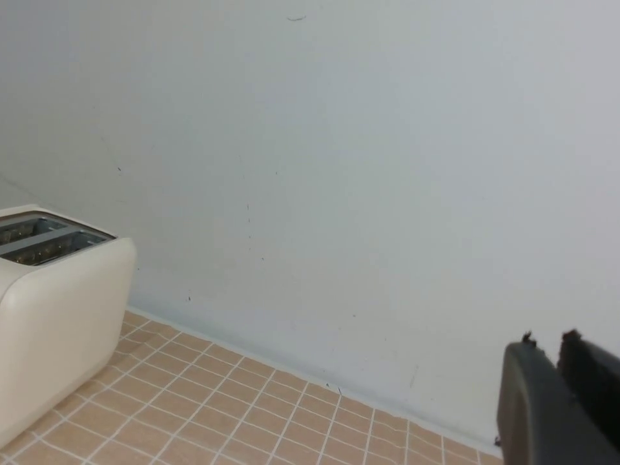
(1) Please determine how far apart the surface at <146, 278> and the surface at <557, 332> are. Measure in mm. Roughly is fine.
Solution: Around 576 mm.
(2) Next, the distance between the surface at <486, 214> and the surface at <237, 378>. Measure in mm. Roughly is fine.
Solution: Just about 388 mm.
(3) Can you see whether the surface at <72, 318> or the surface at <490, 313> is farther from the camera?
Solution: The surface at <490, 313> is further away.
